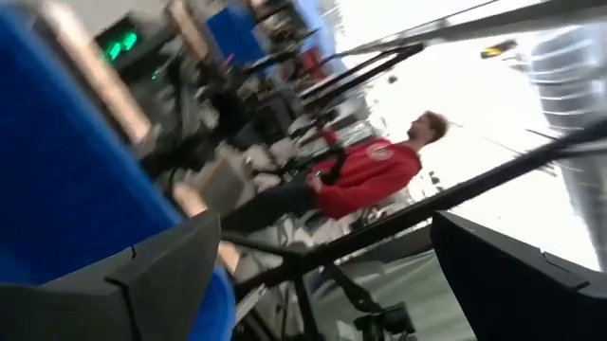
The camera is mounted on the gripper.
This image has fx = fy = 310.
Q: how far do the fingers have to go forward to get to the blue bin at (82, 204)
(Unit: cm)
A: 23.0
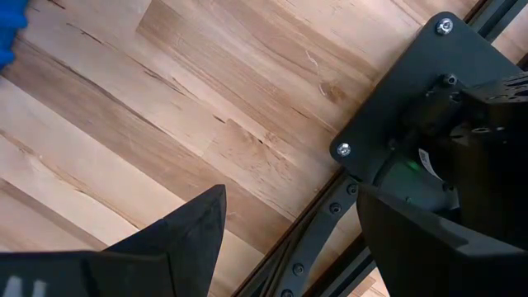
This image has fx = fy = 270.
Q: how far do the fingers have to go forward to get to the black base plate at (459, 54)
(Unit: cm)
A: 9.6
